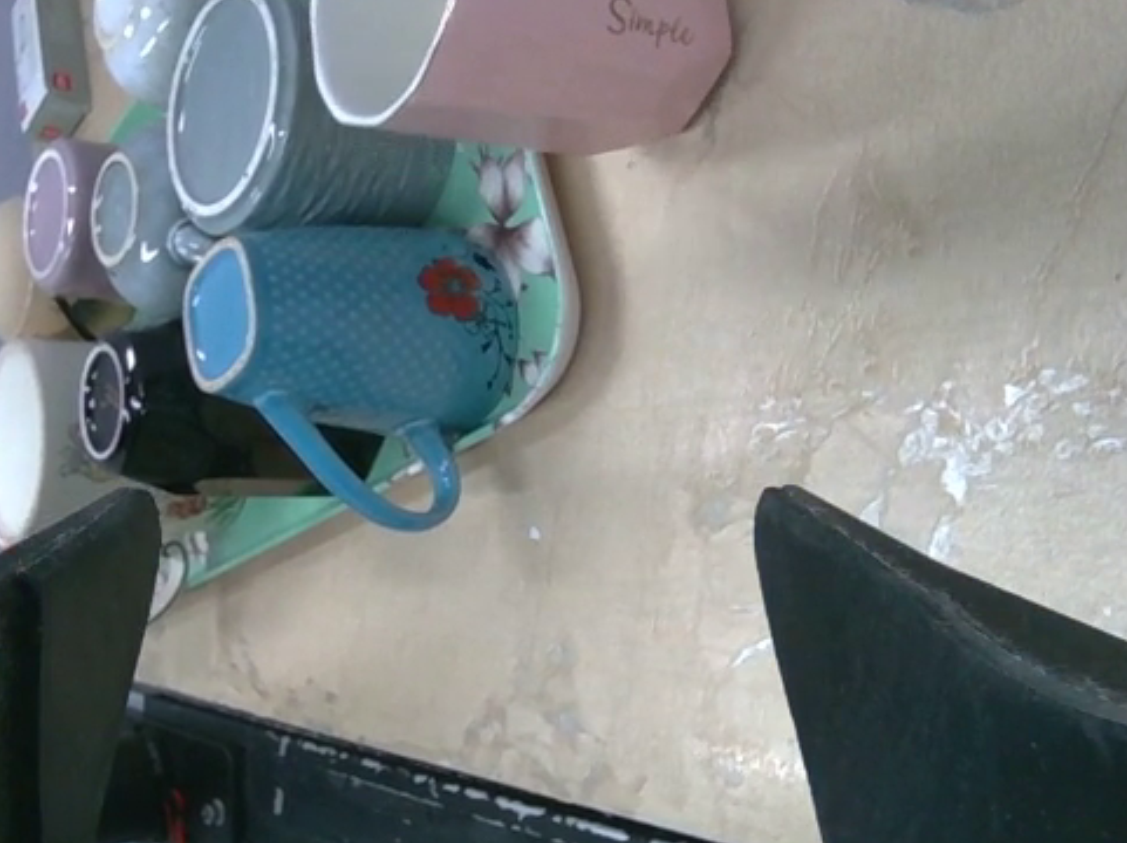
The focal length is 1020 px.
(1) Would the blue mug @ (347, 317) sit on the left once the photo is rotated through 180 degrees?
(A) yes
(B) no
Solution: B
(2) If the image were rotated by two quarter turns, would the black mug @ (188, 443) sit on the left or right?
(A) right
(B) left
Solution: A
